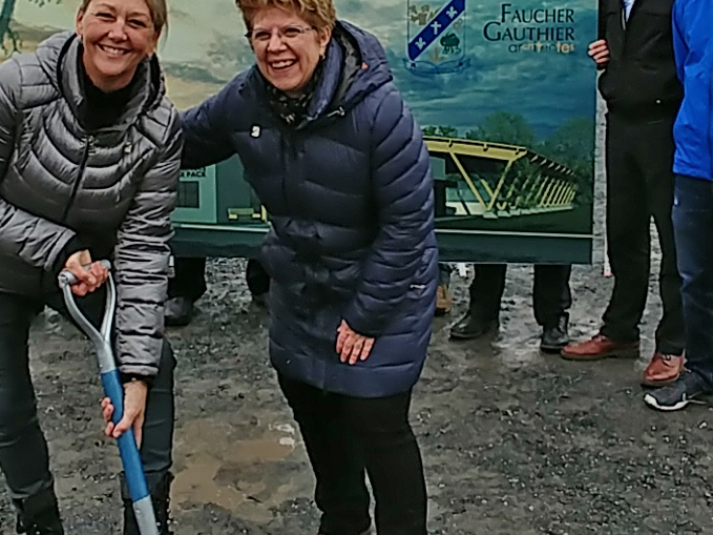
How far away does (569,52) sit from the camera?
192 inches

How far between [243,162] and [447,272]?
3.42m

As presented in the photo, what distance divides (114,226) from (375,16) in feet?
7.85

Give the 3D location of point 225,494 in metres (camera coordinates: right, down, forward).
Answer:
(-0.41, 0.72, 3.85)

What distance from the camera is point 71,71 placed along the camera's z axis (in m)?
2.85

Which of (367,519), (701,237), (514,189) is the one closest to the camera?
(367,519)

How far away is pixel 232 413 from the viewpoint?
454 cm

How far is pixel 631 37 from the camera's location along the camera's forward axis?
467 cm

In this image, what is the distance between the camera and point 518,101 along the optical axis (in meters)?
5.00

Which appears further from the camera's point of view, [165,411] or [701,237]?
[701,237]

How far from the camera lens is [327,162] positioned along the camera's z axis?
283cm

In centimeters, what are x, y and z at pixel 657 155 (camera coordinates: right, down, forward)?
(118, -44, 469)

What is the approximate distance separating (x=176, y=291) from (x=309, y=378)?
281cm

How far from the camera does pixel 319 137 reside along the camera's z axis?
9.30ft

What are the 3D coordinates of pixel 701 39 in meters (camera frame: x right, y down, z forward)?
(1.21, -0.80, 4.16)

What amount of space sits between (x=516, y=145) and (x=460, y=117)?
0.26 metres

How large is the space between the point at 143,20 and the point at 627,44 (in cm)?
247

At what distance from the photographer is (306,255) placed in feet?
9.70

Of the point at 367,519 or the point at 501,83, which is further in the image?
the point at 501,83

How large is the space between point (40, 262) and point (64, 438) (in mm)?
1521

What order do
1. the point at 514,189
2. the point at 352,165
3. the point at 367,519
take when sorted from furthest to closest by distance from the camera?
the point at 514,189 > the point at 367,519 > the point at 352,165

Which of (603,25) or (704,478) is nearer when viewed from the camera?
(704,478)

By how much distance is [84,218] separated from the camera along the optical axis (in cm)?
293
